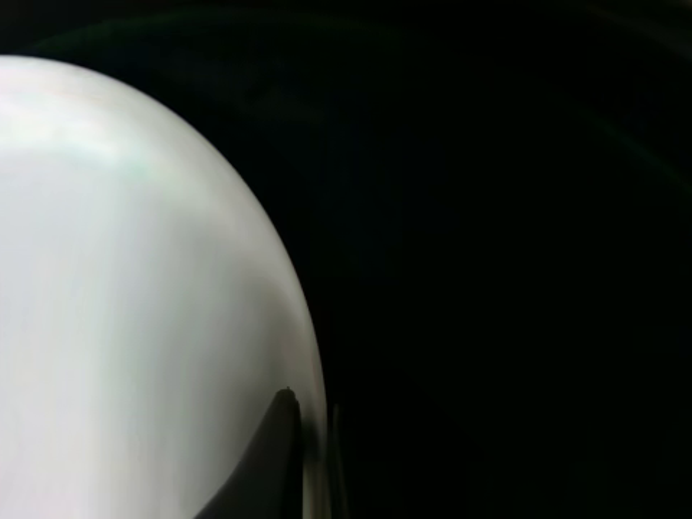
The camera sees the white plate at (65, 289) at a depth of 11 cm.
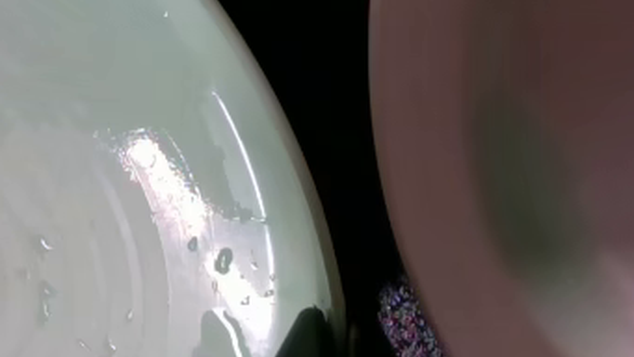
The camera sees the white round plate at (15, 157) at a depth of 11 cm.
